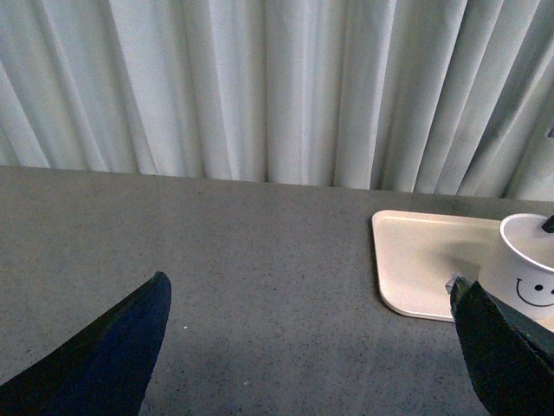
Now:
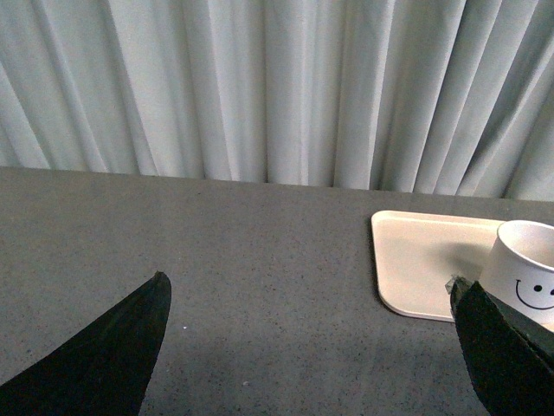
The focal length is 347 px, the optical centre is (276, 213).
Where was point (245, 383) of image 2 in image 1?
[246, 383]
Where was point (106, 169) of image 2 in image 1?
[106, 168]
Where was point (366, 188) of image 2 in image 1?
[367, 188]
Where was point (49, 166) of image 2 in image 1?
[49, 165]
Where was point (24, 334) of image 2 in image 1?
[24, 333]
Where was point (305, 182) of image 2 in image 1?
[306, 181]
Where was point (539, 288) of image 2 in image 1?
[540, 287]
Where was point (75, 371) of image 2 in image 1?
on the gripper
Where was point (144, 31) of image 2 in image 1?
[144, 30]
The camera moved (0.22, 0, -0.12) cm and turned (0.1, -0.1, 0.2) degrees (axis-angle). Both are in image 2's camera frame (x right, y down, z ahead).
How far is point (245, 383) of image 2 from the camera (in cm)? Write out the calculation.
Same point in image 1: (246, 383)
Lens distortion: small
With the camera's turn undone = (246, 383) rotated by (-0.1, 0.1, -0.2) degrees = (247, 384)
Disparity in x = 247 - 245 = 2 px, too small to triangulate
Estimated depth ≈ 33.0 cm
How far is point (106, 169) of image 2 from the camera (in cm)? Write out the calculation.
Same point in image 1: (106, 168)
Lens distortion: small
With the camera's turn undone = (106, 168) rotated by (-0.1, 0.1, -0.2) degrees = (107, 169)
Disparity in x = 107 - 106 = 1 px, too small to triangulate
Estimated depth ≈ 73.9 cm
